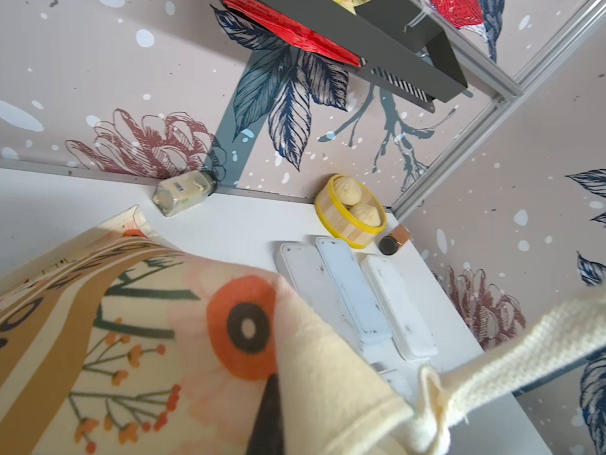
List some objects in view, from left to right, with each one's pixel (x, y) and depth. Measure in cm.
1. small glass bottle: [172, 196], 51.3 cm
2. yellow bamboo steamer basket: [333, 215], 73.8 cm
3. light blue plastic case: [372, 326], 57.8 cm
4. small brown jar: [389, 244], 80.0 cm
5. white plastic case: [413, 339], 61.3 cm

